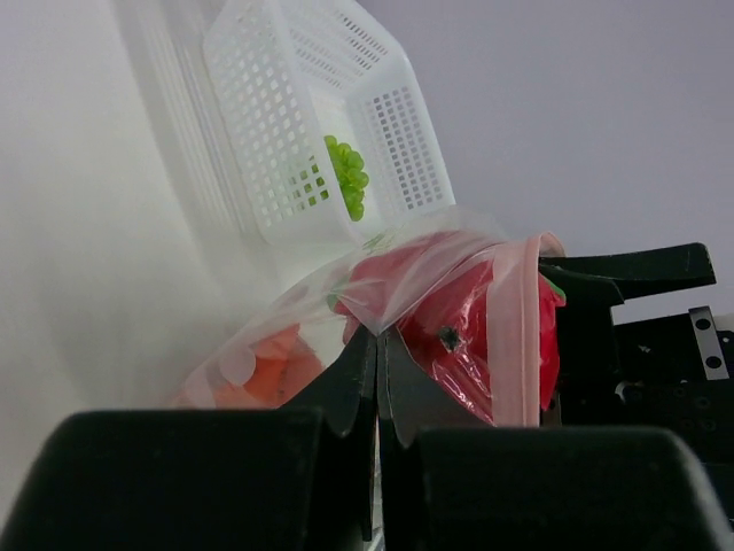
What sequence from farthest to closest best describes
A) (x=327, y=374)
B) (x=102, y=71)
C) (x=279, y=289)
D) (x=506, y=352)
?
(x=279, y=289) → (x=102, y=71) → (x=506, y=352) → (x=327, y=374)

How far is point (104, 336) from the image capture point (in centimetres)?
25.0

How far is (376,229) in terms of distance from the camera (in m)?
0.606

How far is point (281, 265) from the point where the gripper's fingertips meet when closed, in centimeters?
27.7

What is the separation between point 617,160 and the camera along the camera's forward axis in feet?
2.177

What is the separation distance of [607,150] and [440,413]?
2.455 feet

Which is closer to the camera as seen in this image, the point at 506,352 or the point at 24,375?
the point at 506,352

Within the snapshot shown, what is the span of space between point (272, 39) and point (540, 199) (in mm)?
527

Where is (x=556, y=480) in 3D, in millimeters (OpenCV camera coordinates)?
(13, 14, 31)

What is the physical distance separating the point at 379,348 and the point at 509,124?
0.684 meters

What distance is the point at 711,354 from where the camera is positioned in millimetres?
217

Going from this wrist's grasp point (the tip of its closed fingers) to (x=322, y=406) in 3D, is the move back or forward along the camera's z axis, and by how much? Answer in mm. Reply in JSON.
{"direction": "back", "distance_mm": 69}

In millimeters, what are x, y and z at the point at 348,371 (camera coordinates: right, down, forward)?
(-6, 21, 100)

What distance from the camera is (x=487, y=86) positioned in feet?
2.341

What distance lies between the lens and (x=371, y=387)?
91 mm

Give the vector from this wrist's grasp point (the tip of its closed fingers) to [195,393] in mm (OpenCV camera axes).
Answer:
(-111, 54, 129)

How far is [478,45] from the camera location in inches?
27.83

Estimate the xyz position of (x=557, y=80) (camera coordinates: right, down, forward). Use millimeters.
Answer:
(281, -296, 675)

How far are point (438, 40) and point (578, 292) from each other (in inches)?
24.87

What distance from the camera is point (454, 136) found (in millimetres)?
749

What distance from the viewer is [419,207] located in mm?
635

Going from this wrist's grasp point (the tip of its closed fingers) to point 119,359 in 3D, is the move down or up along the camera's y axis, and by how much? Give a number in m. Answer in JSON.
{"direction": "down", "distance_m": 0.029}

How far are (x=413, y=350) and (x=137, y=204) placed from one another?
0.237m

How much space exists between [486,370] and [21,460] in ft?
0.697

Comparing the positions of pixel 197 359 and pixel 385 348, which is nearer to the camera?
pixel 385 348

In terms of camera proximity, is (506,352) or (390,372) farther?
(506,352)

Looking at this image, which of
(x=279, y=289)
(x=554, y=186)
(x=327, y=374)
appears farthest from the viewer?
(x=554, y=186)
